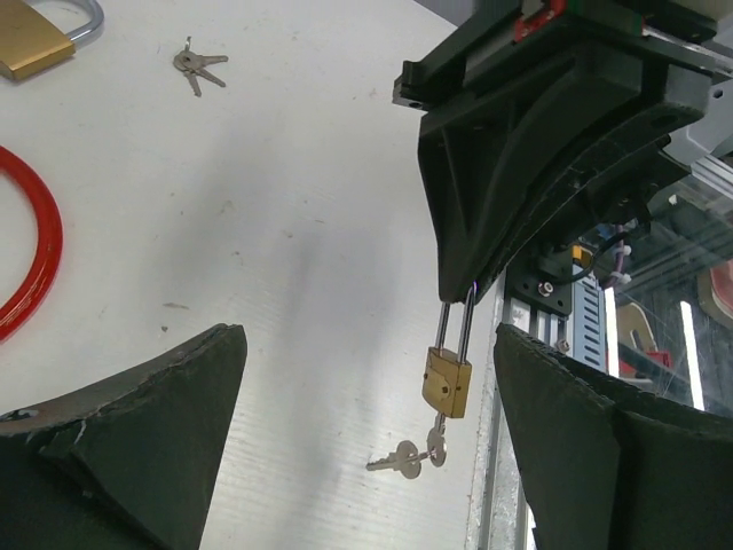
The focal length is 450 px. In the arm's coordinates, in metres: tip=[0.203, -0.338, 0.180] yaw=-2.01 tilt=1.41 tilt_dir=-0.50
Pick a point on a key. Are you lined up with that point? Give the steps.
Key: at (406, 458)
Where the gripper would land if lowered vertically: (273, 427)
Offset right in the image ≈ 0.062 m
Offset up in the image ≈ -0.022 m
Image right, in the arm's axes = (cos(yaw), sin(yaw)) = (cos(-2.01), sin(-2.01)) = (-0.425, -0.905)
Image up, in the arm's axes = (-sin(yaw), cos(yaw)) = (0.905, -0.425)
Move = offset right · image right + offset up · image up = 0.062 · (-0.425, -0.905) + (-0.022) · (0.905, -0.425) = (-0.046, -0.047) m
New position = tip + move = (0.203, -0.338) + (-0.046, -0.047) = (0.157, -0.385) m
Distance to move = √((-0.046)² + (-0.047)²) = 0.066 m
Lined up (within 0.02 m)? 0.066 ≥ 0.02, so no
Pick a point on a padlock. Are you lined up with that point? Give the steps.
Padlock: at (34, 46)
Where the gripper would land if lowered vertically: (273, 427)
Offset right in the image ≈ -0.202 m
Offset up in the image ≈ 0.234 m
Image right, in the arm's axes = (cos(yaw), sin(yaw)) = (cos(-2.01), sin(-2.01)) = (-0.425, -0.905)
Image up, in the arm's axes = (-sin(yaw), cos(yaw)) = (0.905, -0.425)
Move = offset right · image right + offset up · image up = -0.202 · (-0.425, -0.905) + 0.234 · (0.905, -0.425) = (0.298, 0.083) m
New position = tip + move = (0.203, -0.338) + (0.298, 0.083) = (0.501, -0.255) m
Distance to move = √(0.298² + 0.083²) = 0.309 m
Lined up (within 0.02 m)? 0.309 ≥ 0.02, so no
